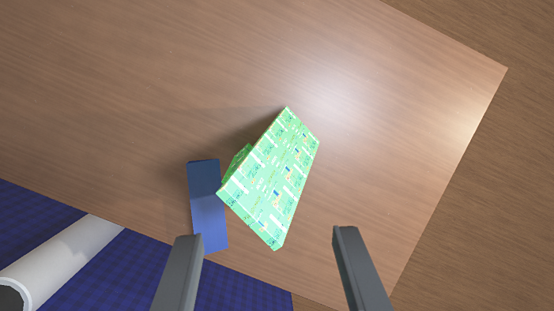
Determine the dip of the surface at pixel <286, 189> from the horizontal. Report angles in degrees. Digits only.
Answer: 66
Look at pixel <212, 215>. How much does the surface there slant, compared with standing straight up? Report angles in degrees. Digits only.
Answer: 64
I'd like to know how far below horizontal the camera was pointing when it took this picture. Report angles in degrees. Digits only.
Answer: 80
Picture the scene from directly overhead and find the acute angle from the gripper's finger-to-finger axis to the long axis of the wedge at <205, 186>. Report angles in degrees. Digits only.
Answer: 87
